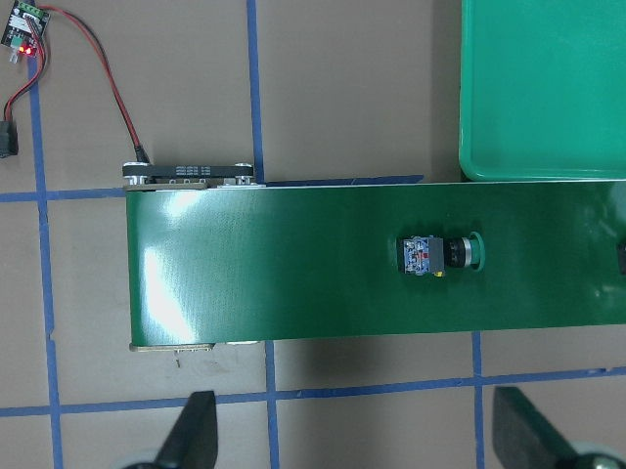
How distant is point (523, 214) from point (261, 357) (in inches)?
12.58

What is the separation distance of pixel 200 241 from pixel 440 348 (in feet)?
0.982

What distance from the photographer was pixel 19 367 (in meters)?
0.504

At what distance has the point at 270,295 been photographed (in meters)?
0.441

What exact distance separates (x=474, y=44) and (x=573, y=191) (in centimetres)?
20.1

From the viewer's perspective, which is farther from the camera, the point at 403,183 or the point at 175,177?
the point at 403,183

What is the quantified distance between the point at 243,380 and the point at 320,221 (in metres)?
0.214

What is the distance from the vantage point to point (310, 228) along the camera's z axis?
44.1 centimetres

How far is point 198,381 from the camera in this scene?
515mm

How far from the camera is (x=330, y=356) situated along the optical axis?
521 mm

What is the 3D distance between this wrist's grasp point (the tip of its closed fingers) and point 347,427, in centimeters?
40.0

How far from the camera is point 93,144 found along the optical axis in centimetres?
50.1

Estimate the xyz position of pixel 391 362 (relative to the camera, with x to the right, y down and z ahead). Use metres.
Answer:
(0.088, 0.147, 0.525)

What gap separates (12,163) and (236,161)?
24.5 centimetres

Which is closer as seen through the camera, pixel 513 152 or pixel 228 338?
pixel 228 338

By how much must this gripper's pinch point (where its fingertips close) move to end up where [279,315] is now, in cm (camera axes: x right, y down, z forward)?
(-4.8, 1.9, 28.1)

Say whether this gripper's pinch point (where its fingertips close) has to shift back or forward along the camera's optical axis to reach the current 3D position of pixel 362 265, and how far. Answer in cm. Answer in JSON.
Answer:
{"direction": "forward", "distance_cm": 28.3}

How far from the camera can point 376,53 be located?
0.514 metres

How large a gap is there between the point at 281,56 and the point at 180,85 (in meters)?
0.117

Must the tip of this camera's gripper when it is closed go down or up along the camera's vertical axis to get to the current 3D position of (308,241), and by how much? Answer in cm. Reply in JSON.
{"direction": "up", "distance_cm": 5.2}

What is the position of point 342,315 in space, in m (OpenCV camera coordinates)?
(0.027, 0.077, 0.443)

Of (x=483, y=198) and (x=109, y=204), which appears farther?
(x=109, y=204)

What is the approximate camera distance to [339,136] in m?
0.515

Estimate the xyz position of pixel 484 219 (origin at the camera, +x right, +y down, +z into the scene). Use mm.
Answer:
(167, -17, 449)

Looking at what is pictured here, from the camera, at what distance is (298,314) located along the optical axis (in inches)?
17.40
